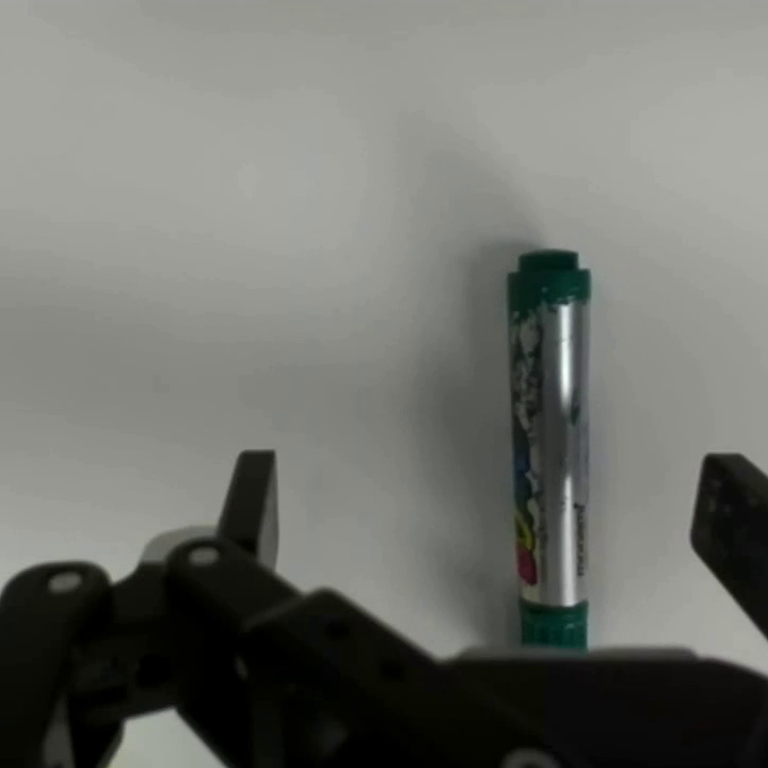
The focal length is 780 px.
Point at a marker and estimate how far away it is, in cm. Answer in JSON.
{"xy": [553, 449], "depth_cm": 18.9}
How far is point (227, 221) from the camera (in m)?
0.205
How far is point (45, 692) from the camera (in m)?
0.087
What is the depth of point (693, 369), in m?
0.201
